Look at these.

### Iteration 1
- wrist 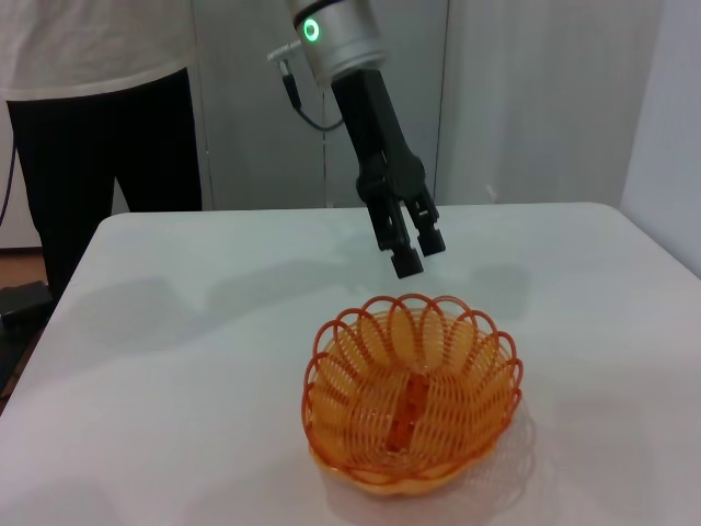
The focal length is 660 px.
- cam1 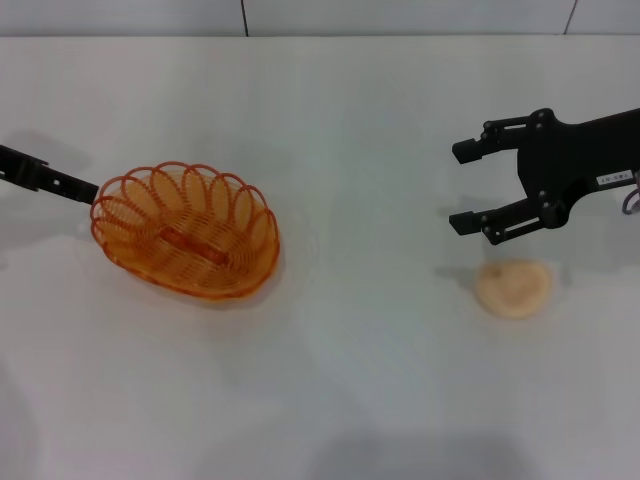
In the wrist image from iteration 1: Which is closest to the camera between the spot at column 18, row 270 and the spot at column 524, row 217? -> The spot at column 524, row 217

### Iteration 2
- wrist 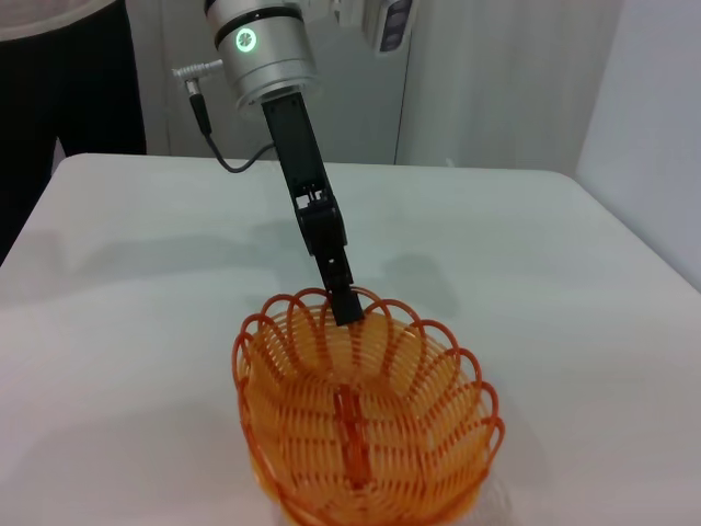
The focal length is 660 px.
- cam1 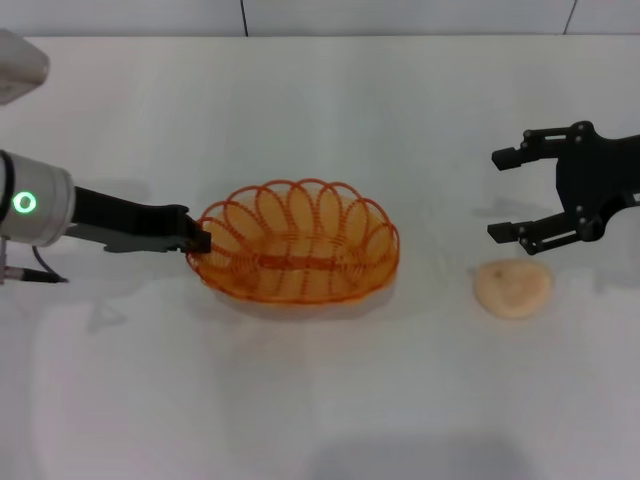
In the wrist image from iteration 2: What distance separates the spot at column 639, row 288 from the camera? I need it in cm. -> 60.1 centimeters
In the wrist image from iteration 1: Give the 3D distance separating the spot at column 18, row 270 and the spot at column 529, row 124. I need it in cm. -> 160.5 centimeters
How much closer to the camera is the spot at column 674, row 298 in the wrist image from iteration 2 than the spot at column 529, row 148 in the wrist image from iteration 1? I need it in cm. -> 58.4 centimeters
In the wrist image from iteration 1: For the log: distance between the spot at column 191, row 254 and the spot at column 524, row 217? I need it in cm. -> 38.3 centimeters
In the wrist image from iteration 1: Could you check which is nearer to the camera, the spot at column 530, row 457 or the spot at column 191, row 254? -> The spot at column 530, row 457
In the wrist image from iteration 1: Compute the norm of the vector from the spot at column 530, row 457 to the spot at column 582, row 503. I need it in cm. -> 4.3 centimeters
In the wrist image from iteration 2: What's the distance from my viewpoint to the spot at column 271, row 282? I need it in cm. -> 53.0 centimeters
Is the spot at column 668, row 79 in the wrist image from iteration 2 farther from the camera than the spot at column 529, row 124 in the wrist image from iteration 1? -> No
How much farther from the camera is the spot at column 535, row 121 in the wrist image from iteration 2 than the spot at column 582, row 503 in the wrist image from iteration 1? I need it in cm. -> 62.9 centimeters
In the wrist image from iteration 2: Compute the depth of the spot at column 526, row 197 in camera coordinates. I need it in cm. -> 73.9 centimeters
